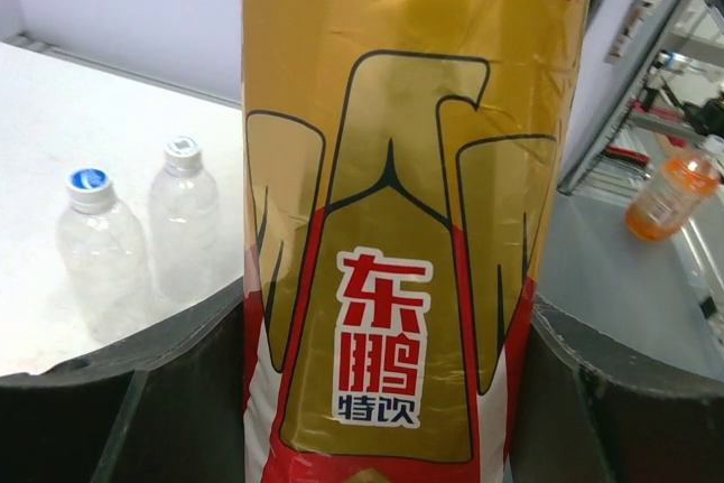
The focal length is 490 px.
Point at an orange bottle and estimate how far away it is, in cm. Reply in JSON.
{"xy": [683, 185], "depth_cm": 78.8}
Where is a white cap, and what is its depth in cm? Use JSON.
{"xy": [92, 197], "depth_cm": 36.8}
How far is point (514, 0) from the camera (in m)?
0.07
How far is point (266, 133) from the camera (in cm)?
8.3
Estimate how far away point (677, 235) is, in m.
0.91
